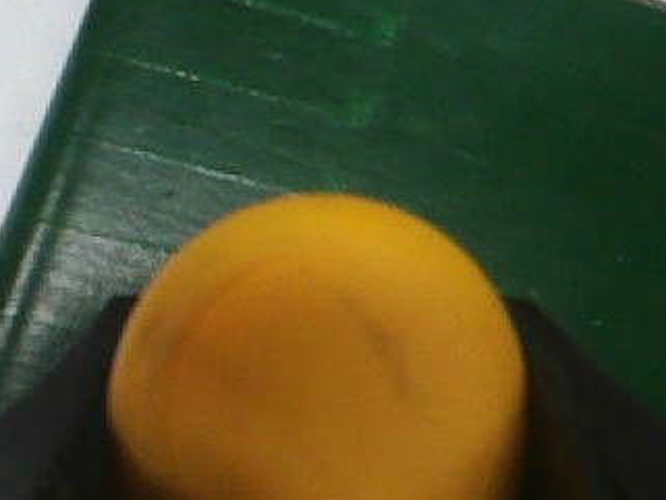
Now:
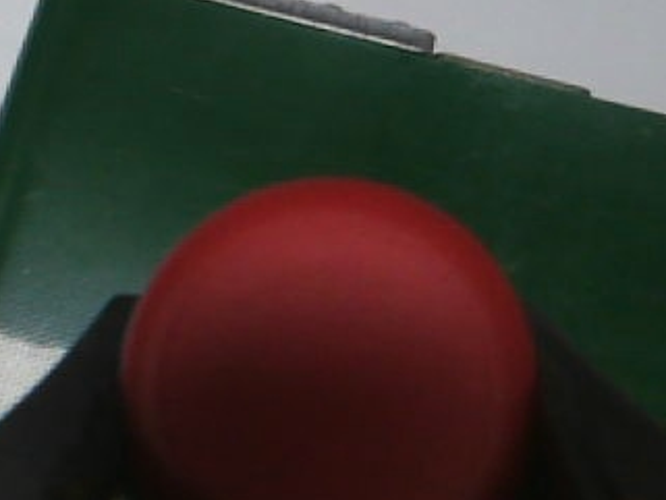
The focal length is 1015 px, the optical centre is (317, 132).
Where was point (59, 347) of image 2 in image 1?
[154, 260]
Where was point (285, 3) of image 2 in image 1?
out of view
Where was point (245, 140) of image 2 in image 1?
[365, 50]
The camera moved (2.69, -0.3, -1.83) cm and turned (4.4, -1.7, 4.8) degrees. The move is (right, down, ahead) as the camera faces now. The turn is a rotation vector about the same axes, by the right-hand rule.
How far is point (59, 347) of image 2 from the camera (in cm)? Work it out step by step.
In image 1: (154, 260)
Lens distortion: small
With the camera's turn undone = (154, 260) rotated by (-4.4, 1.7, -4.8) degrees = (197, 351)
Parallax in x = 197 - 59 = 138 px
Pixels from centre = 197 - 317 = -120 px
Depth = (focal length × move right - pixels from centre × move ahead) / parallax = (1015 × 2.69 - (-120) × (-1.83)) / 138 = (2730.35 - 219.6) / 138 = 2510.75 / 138 = 18.2 cm
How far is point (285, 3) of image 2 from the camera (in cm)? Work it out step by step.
In image 1: out of view, so can't triangulate
Depth by eye ≈ 20.3 cm
